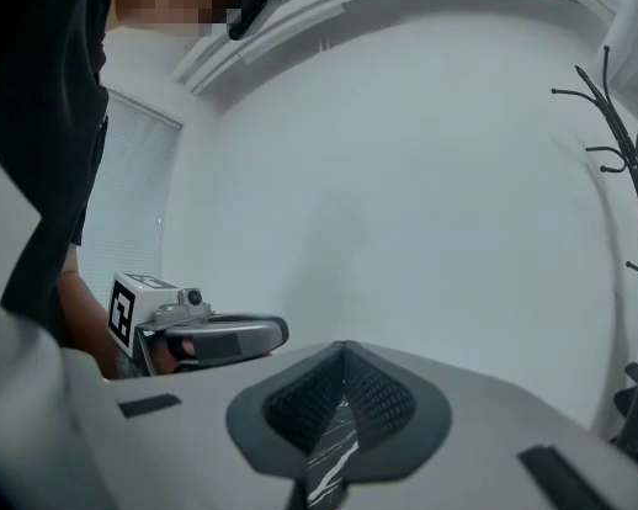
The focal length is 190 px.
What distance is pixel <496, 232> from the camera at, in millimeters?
Looks like 464 mm.

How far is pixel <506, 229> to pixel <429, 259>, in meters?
~0.304 m

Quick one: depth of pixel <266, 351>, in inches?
Around 5.6 in.

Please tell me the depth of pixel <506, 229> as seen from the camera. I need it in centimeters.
Roughly 44.5 cm from the viewpoint.

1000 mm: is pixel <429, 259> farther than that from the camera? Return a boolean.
False

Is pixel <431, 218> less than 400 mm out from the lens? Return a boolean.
False

